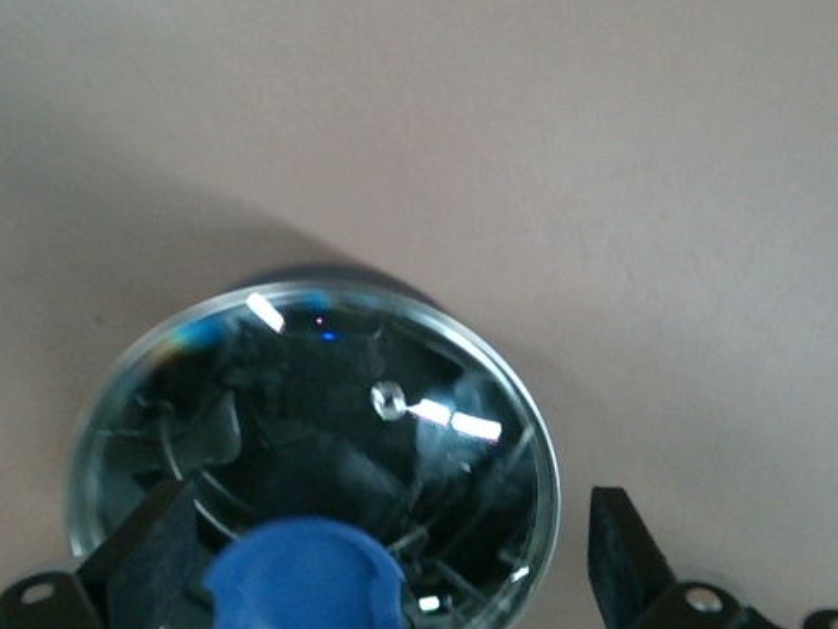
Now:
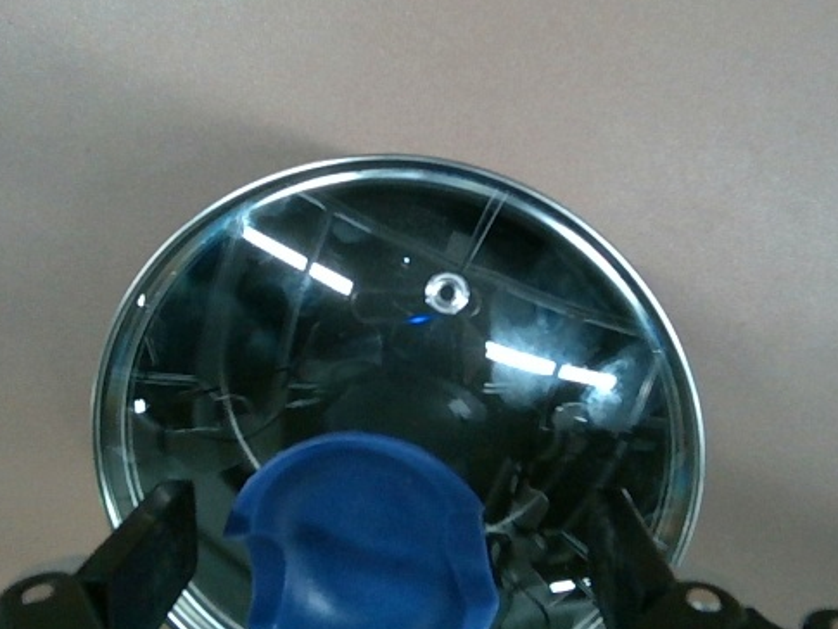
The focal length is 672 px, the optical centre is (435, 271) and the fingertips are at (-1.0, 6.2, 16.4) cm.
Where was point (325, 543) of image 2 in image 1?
[278, 594]
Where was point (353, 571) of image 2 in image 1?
[297, 614]
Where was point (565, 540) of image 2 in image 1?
[437, 566]
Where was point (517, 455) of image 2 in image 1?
[410, 500]
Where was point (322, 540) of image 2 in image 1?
[276, 592]
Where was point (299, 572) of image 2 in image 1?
[256, 614]
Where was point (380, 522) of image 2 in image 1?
[322, 581]
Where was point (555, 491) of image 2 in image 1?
[436, 528]
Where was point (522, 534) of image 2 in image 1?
[406, 562]
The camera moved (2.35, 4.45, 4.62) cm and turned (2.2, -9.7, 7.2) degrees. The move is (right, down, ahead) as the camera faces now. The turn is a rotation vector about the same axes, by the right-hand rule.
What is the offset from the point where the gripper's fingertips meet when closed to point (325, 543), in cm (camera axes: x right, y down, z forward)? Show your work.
In image 1: (278, 594)
Lens distortion: small
Without the rotation = (278, 594) rotated by (-2.2, 9.7, -7.2) degrees = (435, 630)
Parallax in x = 435 - 325 = 110 px
Pixels from centre = 435 - 435 = 0 px
Depth = (focal length * move right - pixels from centre * move ahead) / parallax = (672 * 2.35 - 0 * 4.62) / 110 = (1579.2 - 0) / 110 = 1579.2 / 110 = 14.4 cm
Right of the camera = (x - centre x) * depth / focal length = (325 - 435) * 14.4 / 672 = -2.4 cm
Down from the camera = (y - centre y) * depth / focal length = (543 - 271) * 14.4 / 672 = 5.8 cm
Offset = (right, down, depth) - fingertips = (-2.4, 5.8, 14.4) - (-1.0, 6.2, 16.4) = (-1.4, -0.4, -2.0) cm
Is that point where the fingertips would close? yes
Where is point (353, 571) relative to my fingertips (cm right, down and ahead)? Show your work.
In image 1: (297, 614)
Lens distortion: small
Without the rotation = (297, 614) rotated by (-2.2, 9.7, -7.2) degrees = (456, 649)
Parallax in x = 456 - 353 = 103 px
Pixels from centre = 456 - 435 = 21 px
Depth = (focal length * move right - pixels from centre * move ahead) / parallax = (672 * 2.35 - 21 * 4.62) / 103 = (1579.2 - 97.02) / 103 = 1482.18 / 103 = 14.4 cm
Right of the camera = (x - centre x) * depth / focal length = (353 - 435) * 14.4 / 672 = -1.8 cm
Down from the camera = (y - centre y) * depth / focal length = (571 - 271) * 14.4 / 672 = 6.4 cm
Offset = (right, down, depth) - fingertips = (-1.8, 6.4, 14.4) - (-1.0, 6.2, 16.4) = (-0.8, 0.2, -2.0) cm
Is that point where the fingertips would close? yes
